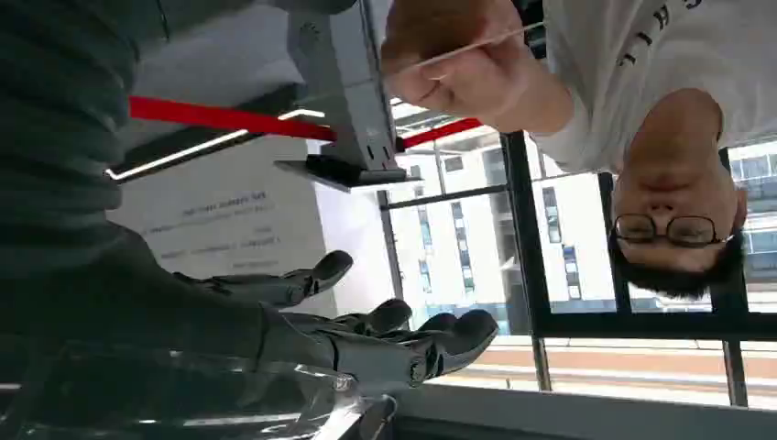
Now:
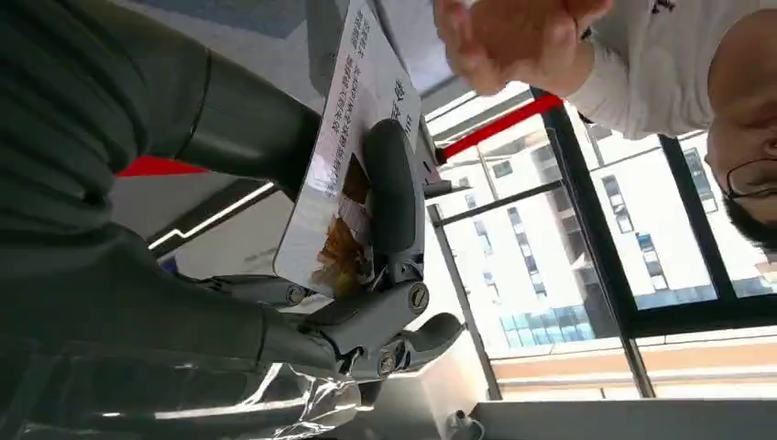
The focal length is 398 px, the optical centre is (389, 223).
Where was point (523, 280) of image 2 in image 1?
[455, 273]
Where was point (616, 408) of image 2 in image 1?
[517, 397]
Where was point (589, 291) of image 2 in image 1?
[513, 291]
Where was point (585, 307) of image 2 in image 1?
[506, 305]
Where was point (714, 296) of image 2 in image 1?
[614, 309]
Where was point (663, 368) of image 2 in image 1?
[562, 366]
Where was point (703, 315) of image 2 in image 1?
[603, 324]
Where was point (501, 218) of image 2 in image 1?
[445, 211]
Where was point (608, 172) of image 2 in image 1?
[549, 184]
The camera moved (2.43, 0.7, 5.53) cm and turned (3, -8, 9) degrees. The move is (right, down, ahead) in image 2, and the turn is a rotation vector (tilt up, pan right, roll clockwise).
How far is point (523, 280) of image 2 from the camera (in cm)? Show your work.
Match in image 1: (455, 273)
Lens distortion: small
Corrected for the turn = (455, 273) rotated by (-3, 8, -9) degrees = (523, 280)
Parallax in x = 523 − 523 = 0 px, too small to triangulate
Estimated depth ≈ 364.5 cm
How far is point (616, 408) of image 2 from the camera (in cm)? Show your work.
Match in image 1: (517, 397)
Lens distortion: small
Corrected for the turn = (517, 397) rotated by (-3, 8, -9) degrees = (616, 405)
Parallax in y = 405 − 408 = -3 px, too small to triangulate
Estimated depth ≈ 286.4 cm
